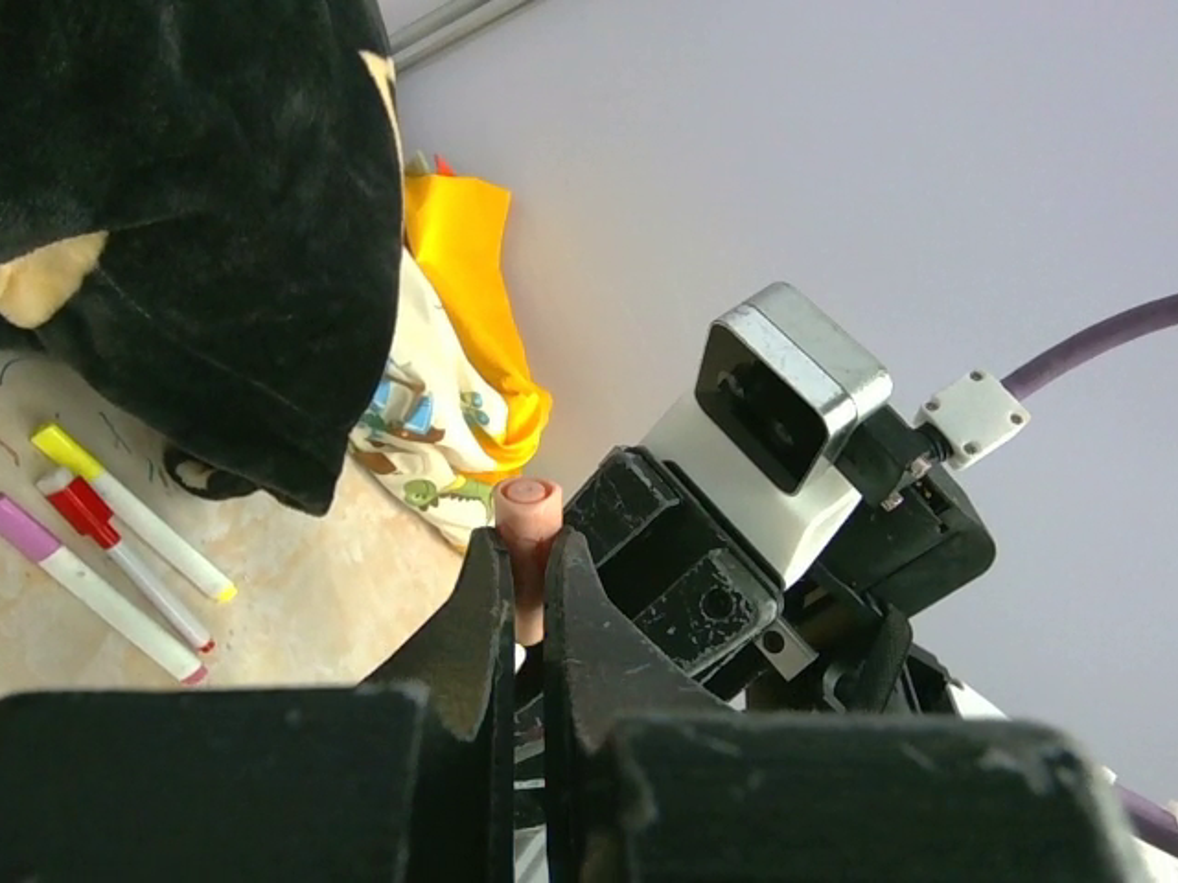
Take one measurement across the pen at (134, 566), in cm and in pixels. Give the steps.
True span ≈ 10.9 cm
Opposite edges: (51, 472), (209, 650)
Span in pixels = √((209 - 51)² + (650 - 472)²) = 238 px
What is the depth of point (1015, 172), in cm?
63.1
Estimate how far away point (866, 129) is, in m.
0.670
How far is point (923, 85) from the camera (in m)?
0.653
